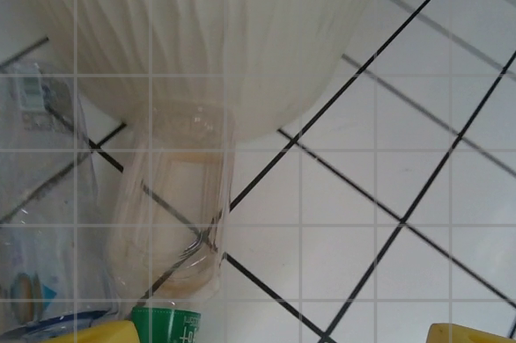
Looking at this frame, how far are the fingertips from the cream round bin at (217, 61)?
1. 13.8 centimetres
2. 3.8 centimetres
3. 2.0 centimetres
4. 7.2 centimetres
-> 1.
